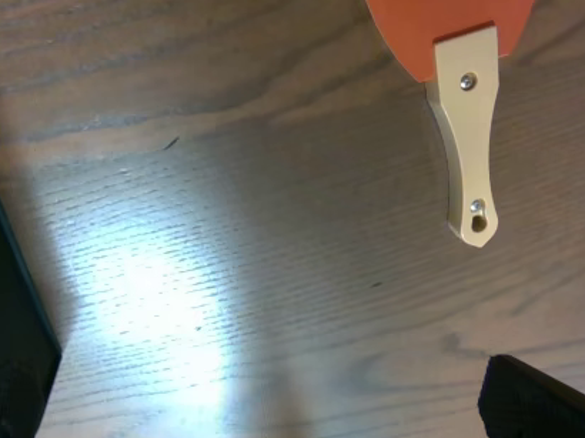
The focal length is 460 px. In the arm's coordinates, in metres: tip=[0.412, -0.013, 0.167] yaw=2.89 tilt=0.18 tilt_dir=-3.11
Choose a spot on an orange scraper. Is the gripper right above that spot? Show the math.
Orange scraper: at (450, 12)
Where the gripper would land: (204, 168)
Error right in the image ≈ 0.124 m
Error up in the image ≈ 0.080 m
Image right, in the arm's axes = (cos(yaw), sin(yaw)) = (cos(2.89), sin(2.89)) = (-0.969, 0.249)
Image up, in the arm's axes = (-sin(yaw), cos(yaw)) = (-0.249, -0.969)
Move = error right · image right + error up · image up = 0.124 · (-0.969, 0.249) + 0.080 · (-0.249, -0.969) = (-0.140, -0.047) m
Goal = tip + move = (0.412, -0.013) + (-0.140, -0.047) = (0.272, -0.060) m
Length of the move = √((-0.140)² + (-0.047)²) = 0.148 m
Lined up (within 0.02 m)? 0.148 ≥ 0.02, so no
